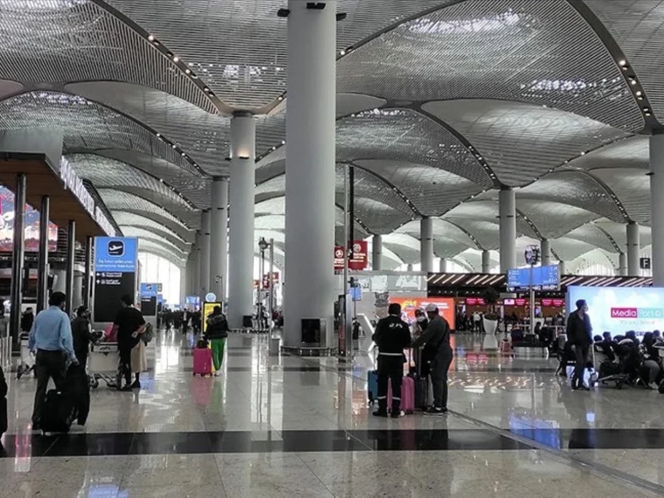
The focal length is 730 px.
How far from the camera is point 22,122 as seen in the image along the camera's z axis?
40.8 meters

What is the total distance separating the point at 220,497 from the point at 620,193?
5566 cm

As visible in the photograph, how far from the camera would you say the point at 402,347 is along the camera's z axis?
28.7ft

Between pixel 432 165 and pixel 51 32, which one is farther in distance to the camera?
pixel 432 165

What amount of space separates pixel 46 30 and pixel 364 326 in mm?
15890

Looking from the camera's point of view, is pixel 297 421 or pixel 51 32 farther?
pixel 51 32

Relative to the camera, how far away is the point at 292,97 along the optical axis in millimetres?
20561

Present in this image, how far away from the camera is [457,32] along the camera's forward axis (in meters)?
27.2

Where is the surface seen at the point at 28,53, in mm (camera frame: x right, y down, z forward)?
(-12257, -7890, 29185)

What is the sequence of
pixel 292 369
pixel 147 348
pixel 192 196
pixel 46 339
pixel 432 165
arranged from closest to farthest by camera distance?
pixel 46 339 < pixel 292 369 < pixel 147 348 < pixel 432 165 < pixel 192 196

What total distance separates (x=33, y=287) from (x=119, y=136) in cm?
1175

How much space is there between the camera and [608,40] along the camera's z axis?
2661cm

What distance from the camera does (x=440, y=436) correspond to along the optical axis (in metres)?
7.59

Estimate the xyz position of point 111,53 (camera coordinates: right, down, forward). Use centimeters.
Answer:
(-863, -764, 2833)

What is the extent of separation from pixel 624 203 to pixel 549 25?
35279 mm

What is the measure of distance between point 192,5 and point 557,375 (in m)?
17.4

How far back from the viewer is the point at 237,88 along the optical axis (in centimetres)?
3113

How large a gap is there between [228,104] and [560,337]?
2002cm

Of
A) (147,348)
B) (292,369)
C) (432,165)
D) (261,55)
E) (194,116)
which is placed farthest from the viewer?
(432,165)

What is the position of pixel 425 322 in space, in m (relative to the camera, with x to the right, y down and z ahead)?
(1.27, 1.00, 9.92)

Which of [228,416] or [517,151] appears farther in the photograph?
[517,151]

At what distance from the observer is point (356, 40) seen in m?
26.4

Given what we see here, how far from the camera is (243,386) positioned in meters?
12.3
